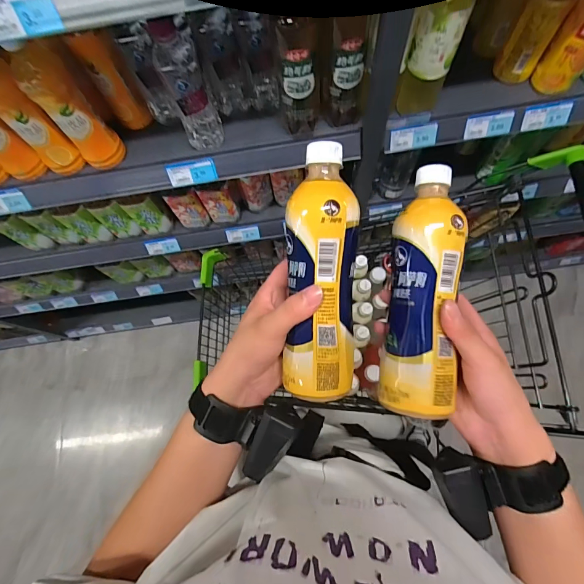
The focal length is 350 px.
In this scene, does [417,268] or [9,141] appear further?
[9,141]

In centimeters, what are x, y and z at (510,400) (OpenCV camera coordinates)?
(17.2, 8.6, 27.6)

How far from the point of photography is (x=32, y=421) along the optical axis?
5.176 ft

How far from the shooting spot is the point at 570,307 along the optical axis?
1525 mm

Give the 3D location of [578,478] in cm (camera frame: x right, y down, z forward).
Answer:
(112.9, 73.6, 138.2)

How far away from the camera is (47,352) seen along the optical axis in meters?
1.60

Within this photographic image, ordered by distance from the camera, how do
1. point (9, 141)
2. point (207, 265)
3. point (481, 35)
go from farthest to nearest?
point (207, 265), point (481, 35), point (9, 141)

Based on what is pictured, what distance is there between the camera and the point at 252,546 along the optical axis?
22.3 centimetres

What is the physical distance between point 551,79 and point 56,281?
1.27 meters

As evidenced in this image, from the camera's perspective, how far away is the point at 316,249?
0.28 m

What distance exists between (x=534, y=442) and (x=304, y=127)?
0.52 metres

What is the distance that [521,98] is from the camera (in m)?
0.60

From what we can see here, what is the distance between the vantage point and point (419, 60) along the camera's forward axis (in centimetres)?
49.2

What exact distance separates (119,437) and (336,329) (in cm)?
161.4

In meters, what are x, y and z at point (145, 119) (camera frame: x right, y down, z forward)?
(-0.258, -0.305, 0.620)

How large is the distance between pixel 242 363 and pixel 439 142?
1.835 ft

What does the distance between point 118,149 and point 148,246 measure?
0.966 feet

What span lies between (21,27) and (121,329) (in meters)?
1.37

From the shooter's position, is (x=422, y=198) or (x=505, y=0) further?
(x=505, y=0)

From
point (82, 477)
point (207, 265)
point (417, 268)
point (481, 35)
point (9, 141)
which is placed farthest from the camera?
point (82, 477)

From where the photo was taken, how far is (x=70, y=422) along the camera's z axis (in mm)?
1534

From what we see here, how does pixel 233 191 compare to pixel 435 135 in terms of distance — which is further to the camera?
pixel 233 191

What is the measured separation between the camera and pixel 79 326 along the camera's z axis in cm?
155.6
